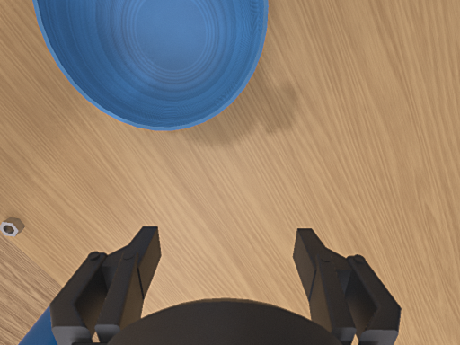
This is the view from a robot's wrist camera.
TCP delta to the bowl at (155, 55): Left by 2.7 inches, up by 4.0 inches, forward by 5.4 inches.
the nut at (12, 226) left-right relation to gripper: Left.
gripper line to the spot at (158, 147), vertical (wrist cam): Up by 0.5 inches.
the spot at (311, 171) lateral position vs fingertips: Right by 3.7 inches.
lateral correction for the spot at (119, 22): Left by 3.8 inches.
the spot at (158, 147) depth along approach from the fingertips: 5.4 inches.
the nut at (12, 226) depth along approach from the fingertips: 4.8 inches.
